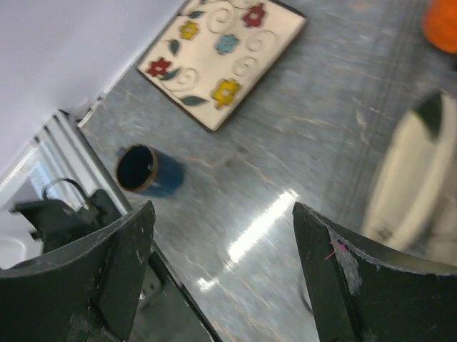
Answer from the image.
Measuring the gap starting at the orange mug at pixel <440, 23> and ending at the gripper, which direction would the ruler point, from the camera's view, left or right? Format: JSON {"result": "left"}
If air were blown at the orange mug at pixel <440, 23> from the photo's middle outward, which way would the orange mug at pixel <440, 23> be pushed, right or left? Format: JSON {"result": "right"}
